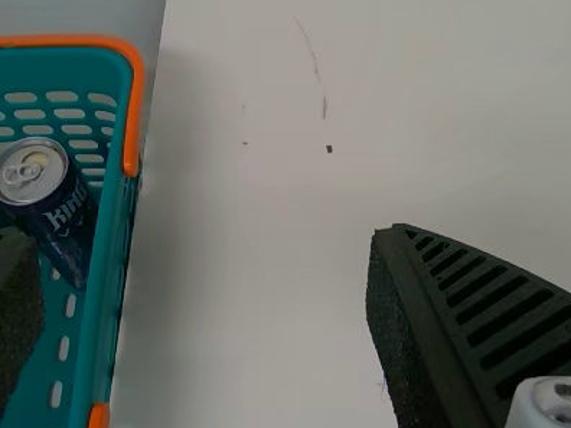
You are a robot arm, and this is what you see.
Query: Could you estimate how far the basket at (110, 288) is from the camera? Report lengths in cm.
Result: 28.8
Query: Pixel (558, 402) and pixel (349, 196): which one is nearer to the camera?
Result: pixel (558, 402)
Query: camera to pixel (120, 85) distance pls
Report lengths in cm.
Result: 37.3
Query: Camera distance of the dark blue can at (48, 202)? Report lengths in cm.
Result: 35.8
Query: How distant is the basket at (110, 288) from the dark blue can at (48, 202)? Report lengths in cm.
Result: 10.6
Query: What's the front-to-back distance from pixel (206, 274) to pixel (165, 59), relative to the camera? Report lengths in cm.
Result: 8.3
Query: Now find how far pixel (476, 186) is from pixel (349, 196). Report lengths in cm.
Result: 8.2
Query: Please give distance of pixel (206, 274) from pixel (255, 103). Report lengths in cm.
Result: 13.6
